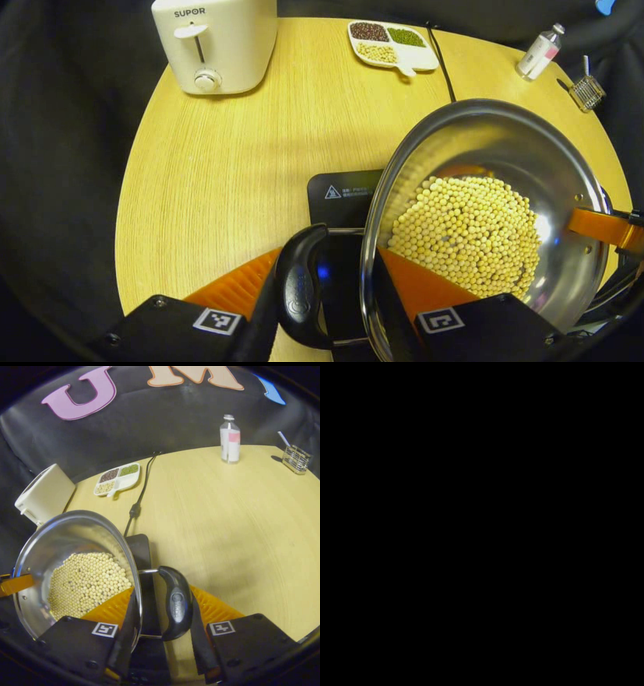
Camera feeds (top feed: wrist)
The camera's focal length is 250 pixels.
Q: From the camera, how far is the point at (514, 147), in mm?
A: Roughly 88 mm from the viewpoint.
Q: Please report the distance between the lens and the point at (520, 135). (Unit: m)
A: 0.081 m.
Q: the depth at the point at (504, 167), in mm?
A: About 98 mm from the camera.
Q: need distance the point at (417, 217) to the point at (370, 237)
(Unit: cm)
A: That's roughly 3.9 cm.
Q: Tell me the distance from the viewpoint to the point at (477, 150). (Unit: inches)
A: Around 3.7 in.
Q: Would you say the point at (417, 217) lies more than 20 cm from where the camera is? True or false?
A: false
